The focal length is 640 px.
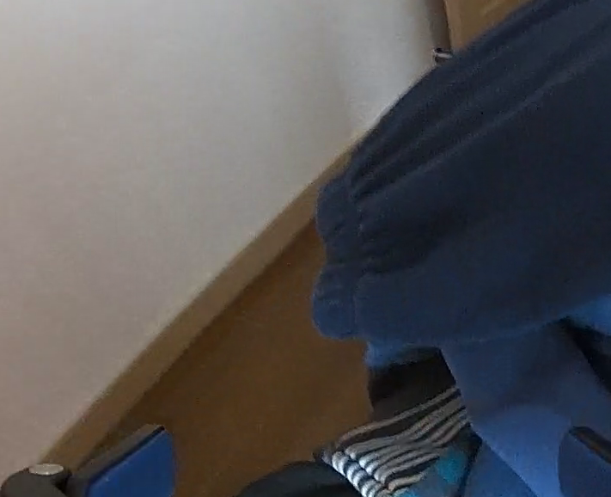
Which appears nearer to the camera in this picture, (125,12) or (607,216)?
(607,216)

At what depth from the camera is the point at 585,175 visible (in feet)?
0.521

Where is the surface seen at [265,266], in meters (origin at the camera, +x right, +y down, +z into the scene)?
(-0.076, 0.034, 1.202)

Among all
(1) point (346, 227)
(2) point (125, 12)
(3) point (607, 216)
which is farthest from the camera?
(2) point (125, 12)

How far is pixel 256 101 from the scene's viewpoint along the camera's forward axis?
1.101 m

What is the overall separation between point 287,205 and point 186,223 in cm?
24.0

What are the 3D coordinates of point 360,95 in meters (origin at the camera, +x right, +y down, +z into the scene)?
(0.110, -0.318, 1.306)

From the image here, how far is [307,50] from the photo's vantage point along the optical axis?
116.1cm

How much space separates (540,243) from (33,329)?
852 millimetres

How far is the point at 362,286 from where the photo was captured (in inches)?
7.71

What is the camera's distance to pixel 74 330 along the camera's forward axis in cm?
92.7

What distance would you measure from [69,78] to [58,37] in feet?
0.201

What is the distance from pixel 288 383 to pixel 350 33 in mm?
693

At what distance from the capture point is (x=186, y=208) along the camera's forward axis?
1.042 m

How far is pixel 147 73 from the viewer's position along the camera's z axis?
92.0 cm

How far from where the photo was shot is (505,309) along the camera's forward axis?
16.8 centimetres

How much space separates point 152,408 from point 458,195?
37.40 inches

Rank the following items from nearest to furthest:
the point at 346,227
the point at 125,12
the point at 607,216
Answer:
the point at 607,216 < the point at 346,227 < the point at 125,12

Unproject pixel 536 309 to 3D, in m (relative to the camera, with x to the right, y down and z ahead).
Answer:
(0.062, 0.016, 0.165)

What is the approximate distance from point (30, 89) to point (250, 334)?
55.8 centimetres

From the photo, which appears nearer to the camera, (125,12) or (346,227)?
(346,227)

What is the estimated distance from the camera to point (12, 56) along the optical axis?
0.748 metres
